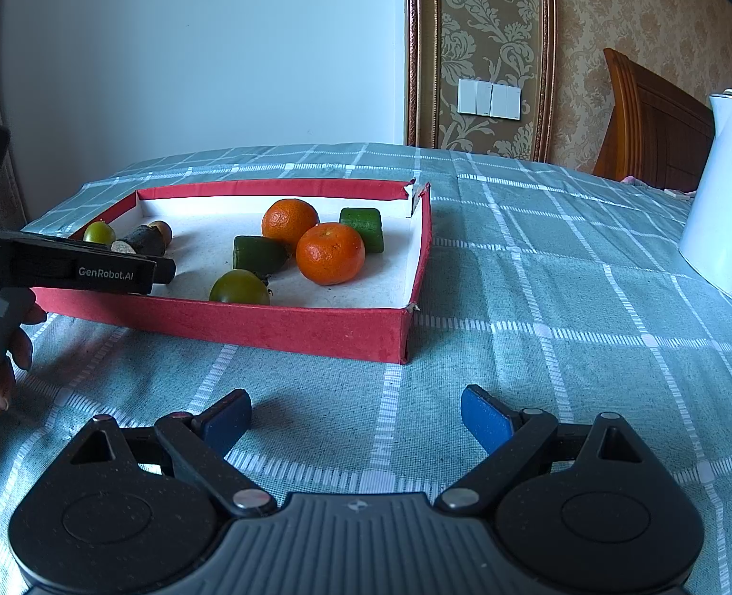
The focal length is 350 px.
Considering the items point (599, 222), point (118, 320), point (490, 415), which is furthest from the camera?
point (599, 222)

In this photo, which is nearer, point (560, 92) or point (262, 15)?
point (262, 15)

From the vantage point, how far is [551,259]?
0.881 feet

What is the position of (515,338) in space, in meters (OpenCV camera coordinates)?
(0.086, 0.023, 0.192)

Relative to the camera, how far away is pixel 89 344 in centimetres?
18.1

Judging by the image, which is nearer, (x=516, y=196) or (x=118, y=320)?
(x=118, y=320)

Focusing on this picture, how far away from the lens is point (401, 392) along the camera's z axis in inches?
6.40

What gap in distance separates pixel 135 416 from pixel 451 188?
389 millimetres

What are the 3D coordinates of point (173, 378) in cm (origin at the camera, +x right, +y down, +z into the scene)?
(-10.1, 4.2, 16.4)

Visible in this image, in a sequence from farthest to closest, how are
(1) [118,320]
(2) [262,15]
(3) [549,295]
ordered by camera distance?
(2) [262,15]
(3) [549,295]
(1) [118,320]

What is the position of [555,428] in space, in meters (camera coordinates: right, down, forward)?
(0.049, 0.033, 0.078)

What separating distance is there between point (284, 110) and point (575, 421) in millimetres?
874

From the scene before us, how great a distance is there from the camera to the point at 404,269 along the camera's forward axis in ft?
0.809

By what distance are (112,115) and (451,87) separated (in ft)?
2.906

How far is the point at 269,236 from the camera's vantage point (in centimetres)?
24.9

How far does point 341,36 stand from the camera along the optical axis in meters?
0.685

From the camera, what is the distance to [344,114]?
80.3 cm

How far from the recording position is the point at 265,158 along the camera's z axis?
0.544 metres

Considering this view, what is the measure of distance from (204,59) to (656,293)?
38.27 inches

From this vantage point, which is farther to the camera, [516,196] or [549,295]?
[516,196]

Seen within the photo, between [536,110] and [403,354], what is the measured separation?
893 mm

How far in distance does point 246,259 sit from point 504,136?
817 mm

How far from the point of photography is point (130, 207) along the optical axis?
326 mm
